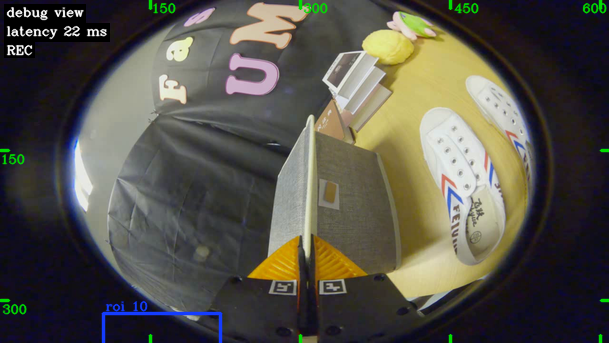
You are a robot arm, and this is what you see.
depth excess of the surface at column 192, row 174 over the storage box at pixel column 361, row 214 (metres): 0.606
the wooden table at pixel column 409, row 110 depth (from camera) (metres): 0.249
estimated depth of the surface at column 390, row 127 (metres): 0.300
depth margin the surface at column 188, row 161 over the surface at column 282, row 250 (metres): 0.715
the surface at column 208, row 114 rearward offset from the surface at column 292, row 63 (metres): 0.295
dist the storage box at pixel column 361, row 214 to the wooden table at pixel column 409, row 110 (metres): 0.266
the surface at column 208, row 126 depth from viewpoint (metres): 0.962
